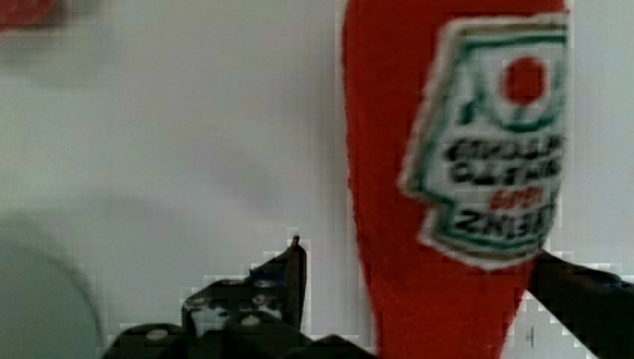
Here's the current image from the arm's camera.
The point at column 606, row 323 is less than 80 millimeters from camera, true?
Answer: no
Could you estimate how far the point at column 334, row 26 is from the camera? Measure in mm.
Answer: about 202 millimeters
Depth ordering question: the point at column 337, row 89 in front of the point at column 151, row 334 relative to the camera?
Answer: no
Depth estimate for the point at column 232, row 317, please. Measure in mm.
Answer: about 106 millimeters
what depth is the point at column 579, row 323 at
Measure in mm.
Answer: about 136 millimeters
How far is the point at column 615, row 286 from where the picture was taken? Measure in mm.
Answer: about 125 millimeters
